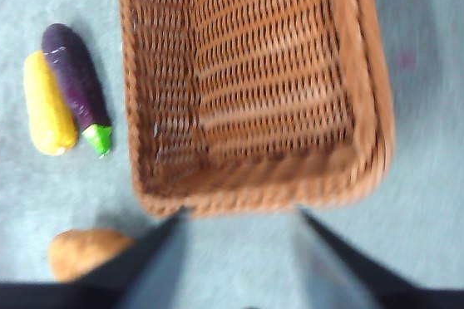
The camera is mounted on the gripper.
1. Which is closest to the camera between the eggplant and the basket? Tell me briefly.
That would be the basket.
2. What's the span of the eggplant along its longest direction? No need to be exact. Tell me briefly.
Somewhere around 15 centimeters.
